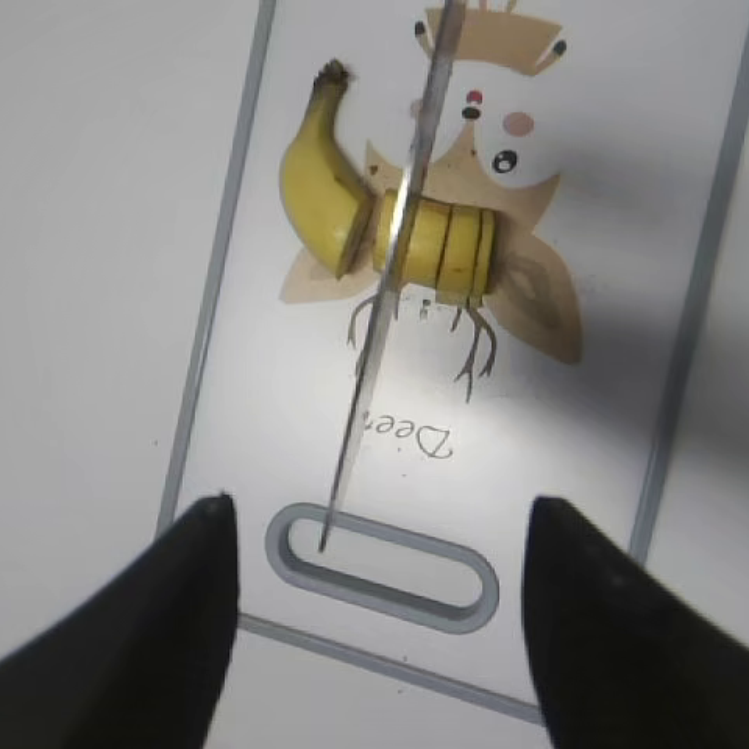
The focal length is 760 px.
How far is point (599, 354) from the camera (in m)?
0.331
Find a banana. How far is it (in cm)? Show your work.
Location: (326, 198)
Edge pixels: (308, 104), (343, 276)
Size in the image = √((343 − 308)² + (276 − 104)²) = 176 px
Physical size ≈ 7.7 cm
Depth = focal length × physical size ÷ size in the image = 760 × 7.7 ÷ 176 = 33.2 cm
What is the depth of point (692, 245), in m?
0.325
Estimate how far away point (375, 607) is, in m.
0.356
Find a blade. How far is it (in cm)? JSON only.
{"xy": [411, 188], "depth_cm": 32.9}
